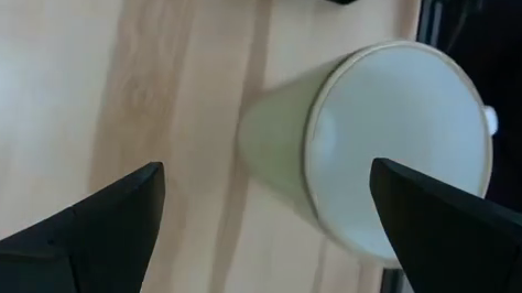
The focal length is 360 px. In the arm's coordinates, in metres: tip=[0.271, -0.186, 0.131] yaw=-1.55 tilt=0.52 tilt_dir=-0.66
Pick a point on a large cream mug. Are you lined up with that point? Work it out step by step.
Large cream mug: at (388, 104)
Spot straight below the gripper: (179, 152)
Error right in the picture ≈ 0.074 m
Error up in the picture ≈ 0.025 m
Picture right, in the arm's axes = (cos(yaw), sin(yaw)) = (cos(-1.55), sin(-1.55)) = (0.021, -1.000)
Picture up, in the arm's axes = (-sin(yaw), cos(yaw)) = (1.000, 0.021)
Move = error right × picture right + error up × picture up = 0.074 × (0.021, -1.000) + 0.025 × (1.000, 0.021) = (0.027, -0.073) m
Goal = tip + move = (0.271, -0.186) + (0.027, -0.073) = (0.298, -0.259) m
Distance to move = √(0.027² + (-0.073)²) = 0.078 m
Lined up (within 0.02 m)? 0.078 ≥ 0.02, so no
